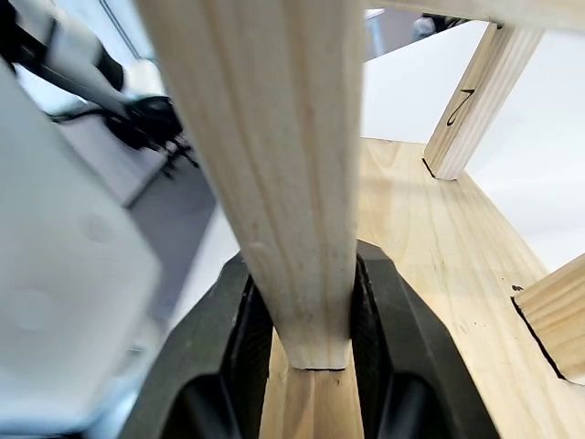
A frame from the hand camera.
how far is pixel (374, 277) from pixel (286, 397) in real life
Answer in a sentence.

I'd say 6.5 centimetres.

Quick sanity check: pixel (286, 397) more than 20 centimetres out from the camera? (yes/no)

No.

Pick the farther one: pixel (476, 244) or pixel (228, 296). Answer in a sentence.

Pixel (476, 244) is the farther one.

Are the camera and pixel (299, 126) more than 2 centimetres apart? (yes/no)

Yes.

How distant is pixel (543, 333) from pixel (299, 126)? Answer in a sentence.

I'd say 12.6 centimetres.

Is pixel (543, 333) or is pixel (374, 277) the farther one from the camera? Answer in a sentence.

Pixel (543, 333) is farther.

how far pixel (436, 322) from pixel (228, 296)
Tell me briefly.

Just about 4.5 centimetres.

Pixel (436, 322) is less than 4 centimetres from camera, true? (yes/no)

No.

